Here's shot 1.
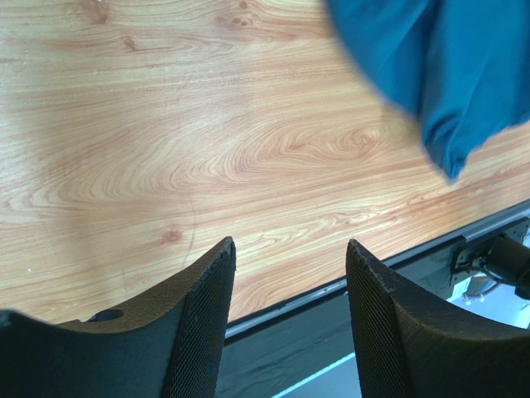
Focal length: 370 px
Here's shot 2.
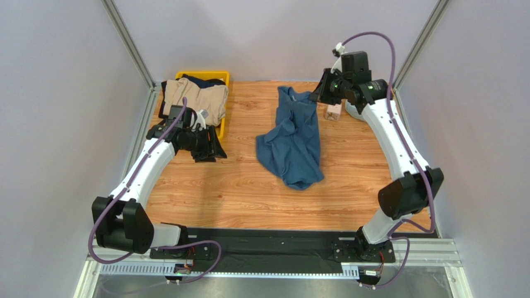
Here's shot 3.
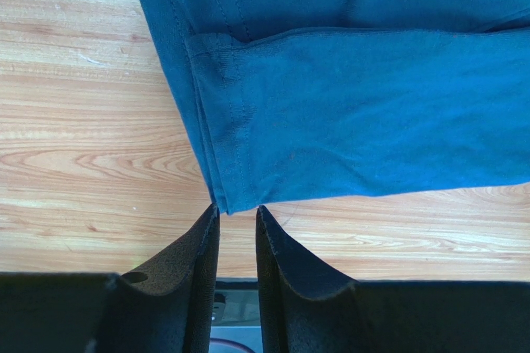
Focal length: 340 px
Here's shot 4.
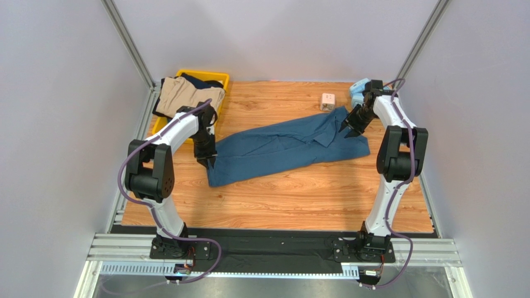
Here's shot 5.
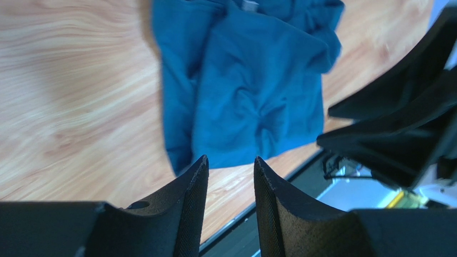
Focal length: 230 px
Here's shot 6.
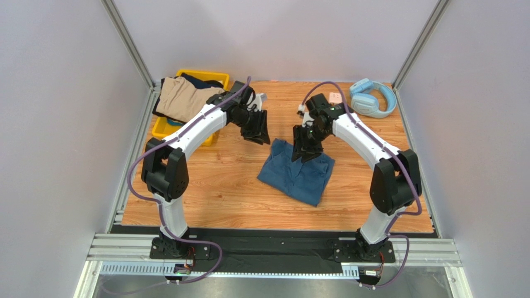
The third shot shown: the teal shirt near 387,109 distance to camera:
17 centimeters
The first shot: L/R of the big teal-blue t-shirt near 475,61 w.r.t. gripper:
right
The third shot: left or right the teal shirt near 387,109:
right
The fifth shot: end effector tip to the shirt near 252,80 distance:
14 centimeters
